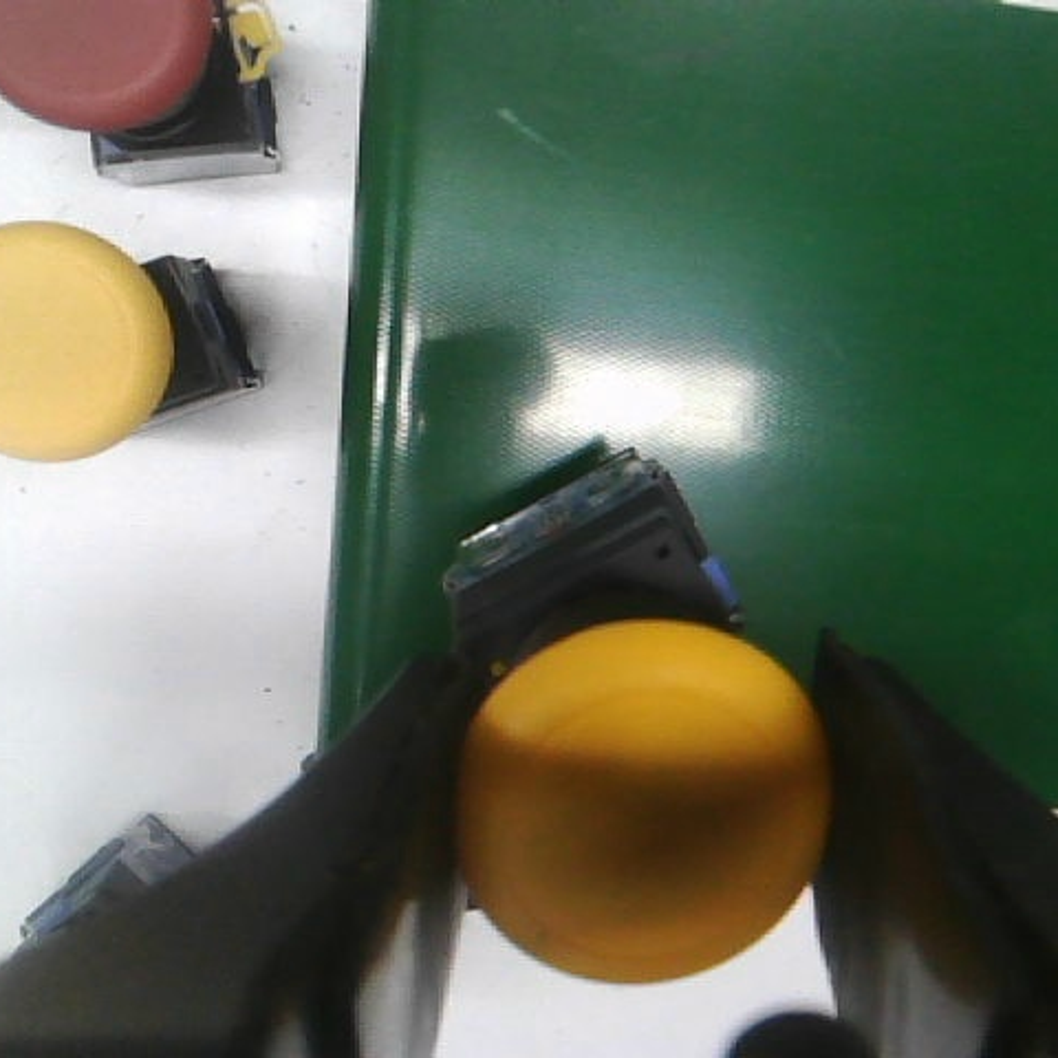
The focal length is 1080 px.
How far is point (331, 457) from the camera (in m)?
0.253
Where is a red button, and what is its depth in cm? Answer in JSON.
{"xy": [84, 65], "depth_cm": 17.1}
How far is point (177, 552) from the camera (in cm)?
25.0
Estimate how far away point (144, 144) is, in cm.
21.4
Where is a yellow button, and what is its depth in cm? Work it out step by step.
Location: (56, 347)
Edges: (55, 223), (55, 459)
Apparent size = 459 - 223 = 236 px
Physical size: about 3.7 cm
Distance from the camera = focal length * physical size / apparent size = 1080 * 3.7 / 236 = 16.9 cm
